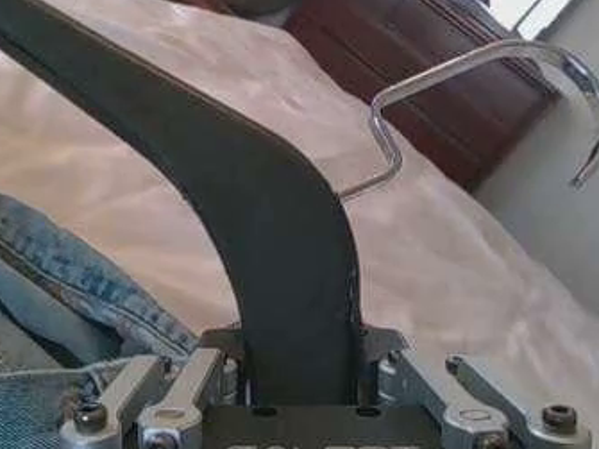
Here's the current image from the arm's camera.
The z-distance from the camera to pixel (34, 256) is 0.441 metres.
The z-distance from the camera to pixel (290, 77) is 1.345 metres.
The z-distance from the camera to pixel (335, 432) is 0.130 metres.
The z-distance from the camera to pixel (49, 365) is 0.411 metres.
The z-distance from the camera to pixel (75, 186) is 0.603 metres.
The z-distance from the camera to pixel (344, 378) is 0.183 metres.
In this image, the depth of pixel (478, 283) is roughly 1.111 metres.
